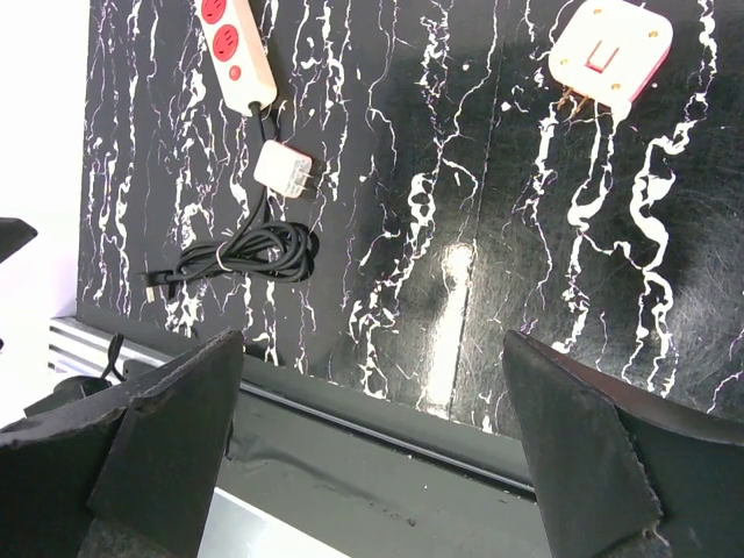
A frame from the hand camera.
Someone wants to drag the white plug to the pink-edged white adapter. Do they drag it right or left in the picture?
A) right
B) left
A
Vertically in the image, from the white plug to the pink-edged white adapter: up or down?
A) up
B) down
A
